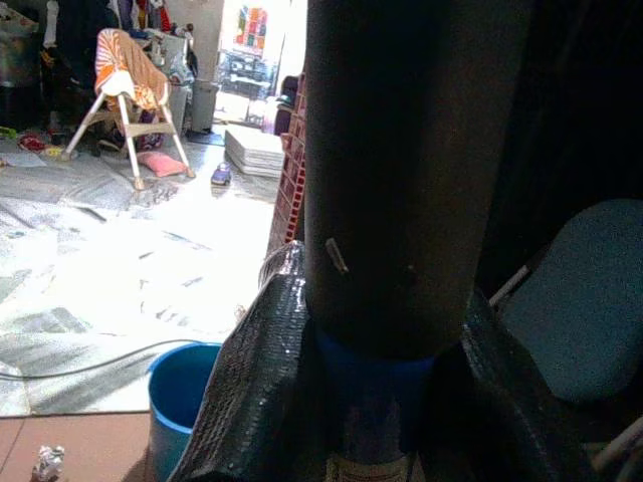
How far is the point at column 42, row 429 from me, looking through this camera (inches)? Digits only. 37.5
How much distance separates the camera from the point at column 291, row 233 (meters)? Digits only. 0.947
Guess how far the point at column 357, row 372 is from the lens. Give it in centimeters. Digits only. 6.1
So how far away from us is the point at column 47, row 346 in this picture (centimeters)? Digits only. 117.3
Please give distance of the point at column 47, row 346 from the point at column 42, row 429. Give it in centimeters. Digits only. 29.1
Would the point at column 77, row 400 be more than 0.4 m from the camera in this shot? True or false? true
